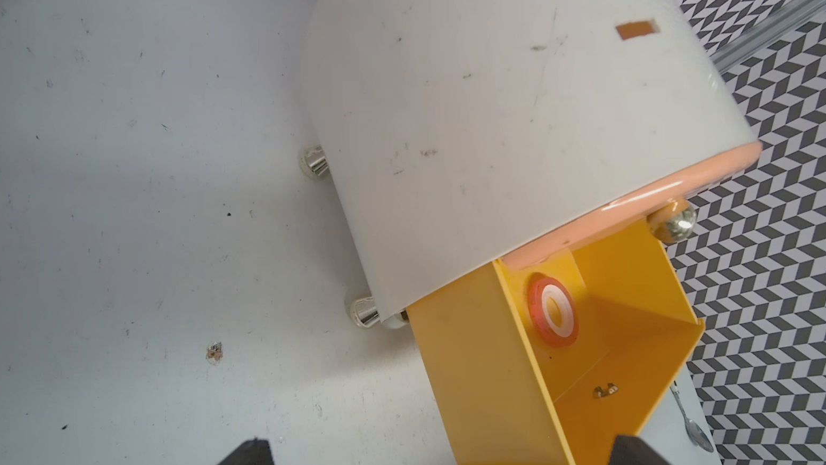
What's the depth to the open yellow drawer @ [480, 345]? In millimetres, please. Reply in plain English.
About 165 mm.
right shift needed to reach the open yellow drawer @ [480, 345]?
Yes.
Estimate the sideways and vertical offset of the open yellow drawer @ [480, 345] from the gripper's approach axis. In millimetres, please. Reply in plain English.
It's 30 mm to the right and 28 mm down.
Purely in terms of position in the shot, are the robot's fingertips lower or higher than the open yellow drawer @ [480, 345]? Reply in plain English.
In the shot, the robot's fingertips appear lower than the open yellow drawer @ [480, 345].
